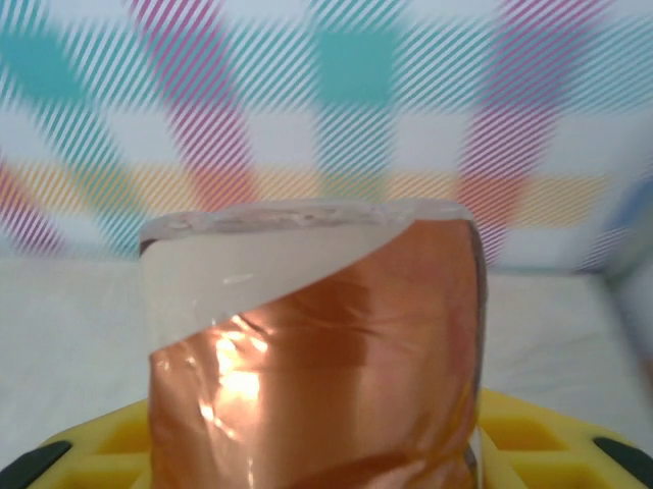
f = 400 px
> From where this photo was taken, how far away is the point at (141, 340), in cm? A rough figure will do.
Roughly 54 cm
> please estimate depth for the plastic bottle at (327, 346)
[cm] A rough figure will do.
Roughly 6 cm
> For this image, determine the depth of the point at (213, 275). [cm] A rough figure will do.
Roughly 6 cm
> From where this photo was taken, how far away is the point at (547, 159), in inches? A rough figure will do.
Roughly 18 in
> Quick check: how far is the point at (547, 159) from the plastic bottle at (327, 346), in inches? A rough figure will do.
Roughly 20 in
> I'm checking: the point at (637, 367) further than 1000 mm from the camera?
Nope
